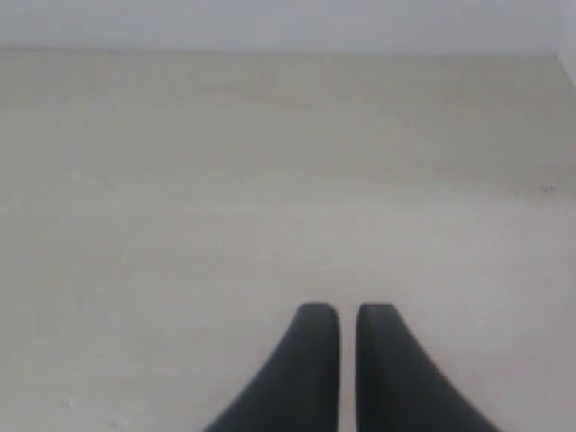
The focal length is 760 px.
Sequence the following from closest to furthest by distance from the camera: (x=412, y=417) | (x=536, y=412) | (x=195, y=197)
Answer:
(x=412, y=417), (x=536, y=412), (x=195, y=197)

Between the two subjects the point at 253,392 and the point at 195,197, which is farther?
the point at 195,197

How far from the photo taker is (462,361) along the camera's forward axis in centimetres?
35.9

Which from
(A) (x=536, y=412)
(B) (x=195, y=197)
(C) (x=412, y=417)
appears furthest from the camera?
(B) (x=195, y=197)

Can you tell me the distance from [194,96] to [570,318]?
0.337 meters

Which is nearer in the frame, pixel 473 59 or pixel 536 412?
pixel 536 412

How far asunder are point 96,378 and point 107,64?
0.355 m

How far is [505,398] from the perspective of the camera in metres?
0.340

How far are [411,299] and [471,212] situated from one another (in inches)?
3.50

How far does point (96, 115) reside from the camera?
57.6cm

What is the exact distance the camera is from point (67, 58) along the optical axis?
2.165 ft

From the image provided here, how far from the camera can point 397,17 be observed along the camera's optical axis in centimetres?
61.6

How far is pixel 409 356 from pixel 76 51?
0.623 meters

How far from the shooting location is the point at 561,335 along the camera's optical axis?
1.215ft

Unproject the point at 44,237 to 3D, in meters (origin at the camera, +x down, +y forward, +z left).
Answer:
(0.012, 0.453, 0.139)

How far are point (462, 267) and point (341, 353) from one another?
32.9 centimetres

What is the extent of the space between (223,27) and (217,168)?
175 mm

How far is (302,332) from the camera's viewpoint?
0.102 metres

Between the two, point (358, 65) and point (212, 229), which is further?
point (358, 65)

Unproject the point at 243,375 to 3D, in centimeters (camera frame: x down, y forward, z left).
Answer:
(7.3, 35.9, 2.0)

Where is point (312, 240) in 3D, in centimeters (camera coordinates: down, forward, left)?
(1.4, 44.0, -1.4)

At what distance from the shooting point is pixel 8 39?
2.151 ft

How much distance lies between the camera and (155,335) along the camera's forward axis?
0.384 metres
